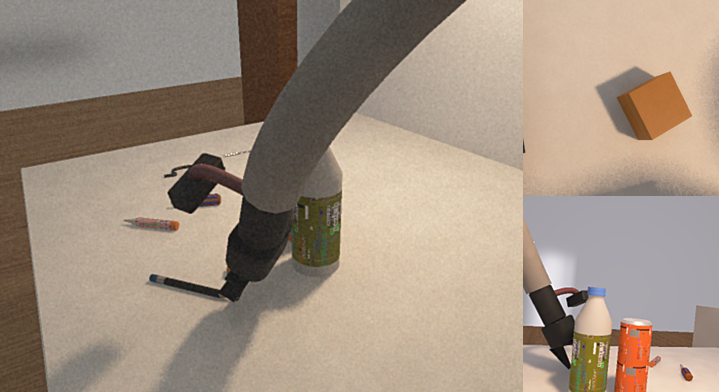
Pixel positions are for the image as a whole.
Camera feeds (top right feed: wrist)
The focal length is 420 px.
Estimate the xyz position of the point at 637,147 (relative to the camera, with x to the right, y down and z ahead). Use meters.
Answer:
(0.006, 0.017, 0.149)

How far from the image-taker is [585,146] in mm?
143

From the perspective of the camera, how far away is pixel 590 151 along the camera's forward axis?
14.4cm

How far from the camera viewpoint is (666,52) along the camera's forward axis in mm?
157

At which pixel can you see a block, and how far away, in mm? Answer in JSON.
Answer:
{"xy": [654, 107], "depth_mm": 139}

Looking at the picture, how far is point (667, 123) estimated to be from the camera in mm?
140

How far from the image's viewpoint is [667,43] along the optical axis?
0.16 m

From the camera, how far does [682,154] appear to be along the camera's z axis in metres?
0.15

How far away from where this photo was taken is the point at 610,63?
0.15 meters

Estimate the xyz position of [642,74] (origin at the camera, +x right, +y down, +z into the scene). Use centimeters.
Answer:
(0.8, -0.9, 15.3)

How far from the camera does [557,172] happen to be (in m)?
0.14
